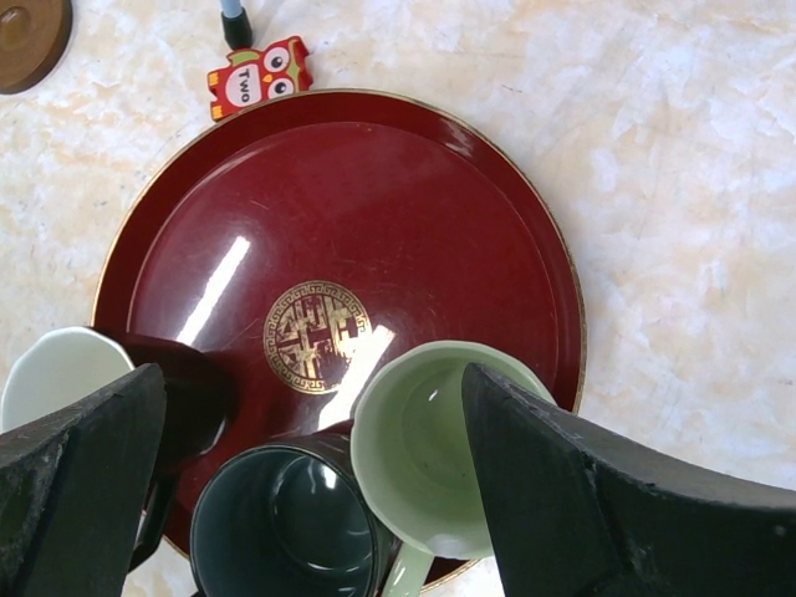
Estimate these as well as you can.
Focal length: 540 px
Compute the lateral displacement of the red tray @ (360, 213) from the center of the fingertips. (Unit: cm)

2.5 right

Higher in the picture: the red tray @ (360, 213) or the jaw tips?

the red tray @ (360, 213)

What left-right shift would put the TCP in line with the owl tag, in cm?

4.0 left

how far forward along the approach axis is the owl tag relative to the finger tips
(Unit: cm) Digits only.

26.5

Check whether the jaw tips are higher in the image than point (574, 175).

no

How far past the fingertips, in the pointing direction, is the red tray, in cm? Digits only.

18.1

